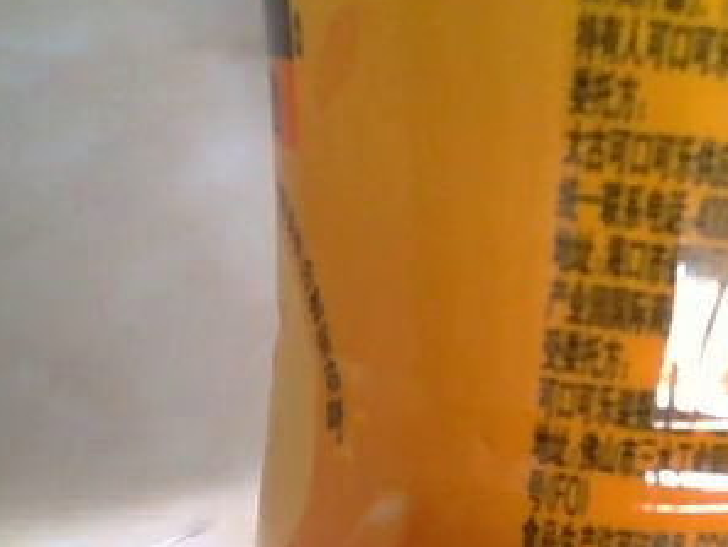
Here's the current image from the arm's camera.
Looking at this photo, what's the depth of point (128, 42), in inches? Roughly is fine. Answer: 8 inches
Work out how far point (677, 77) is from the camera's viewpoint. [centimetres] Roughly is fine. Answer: 4 centimetres
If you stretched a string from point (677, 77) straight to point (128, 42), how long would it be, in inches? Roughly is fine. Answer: 7 inches
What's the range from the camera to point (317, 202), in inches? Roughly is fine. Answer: 2 inches
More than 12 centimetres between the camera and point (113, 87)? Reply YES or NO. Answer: YES
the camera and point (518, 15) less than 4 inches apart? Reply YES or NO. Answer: YES
